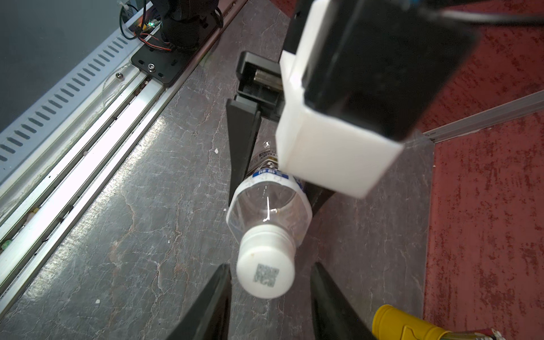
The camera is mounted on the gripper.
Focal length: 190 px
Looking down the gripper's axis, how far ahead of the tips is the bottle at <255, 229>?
Roughly 13 millimeters.
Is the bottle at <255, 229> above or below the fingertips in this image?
Above.
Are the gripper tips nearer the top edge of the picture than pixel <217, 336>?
Yes.
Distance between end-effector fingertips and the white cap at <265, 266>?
Roughly 9 millimeters.
